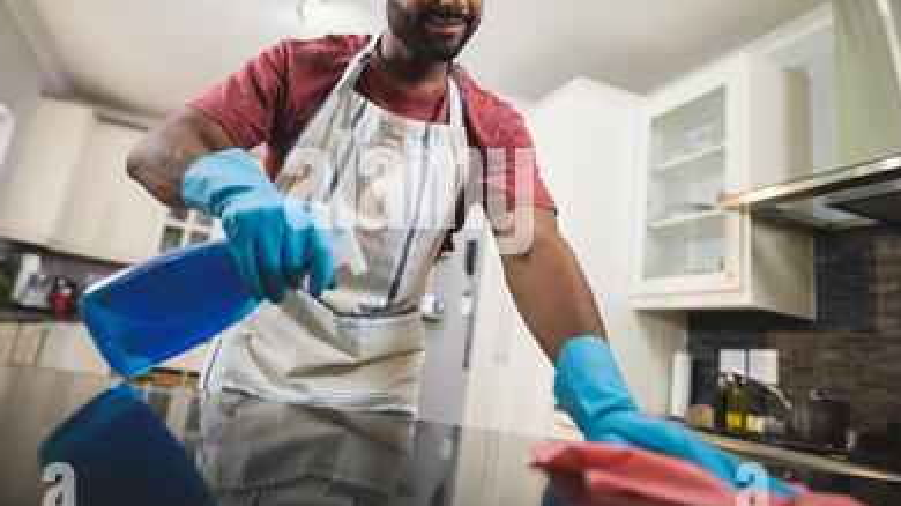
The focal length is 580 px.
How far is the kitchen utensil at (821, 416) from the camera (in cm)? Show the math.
Edges: (819, 391), (819, 448)
Actual size ≈ 17.4 cm
Apparent size = 448 - 391 = 57 px
Distance = focal length * actual size / apparent size = 580 * 17.4 / 57 = 177.1 cm
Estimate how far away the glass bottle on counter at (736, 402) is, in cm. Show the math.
Edges: (737, 374), (735, 432)
Actual size ≈ 21.1 cm
Apparent size = sqrt((737 - 735)^2 + (432 - 374)^2) = 58 px
Distance = focal length * actual size / apparent size = 580 * 21.1 / 58 = 211.0 cm
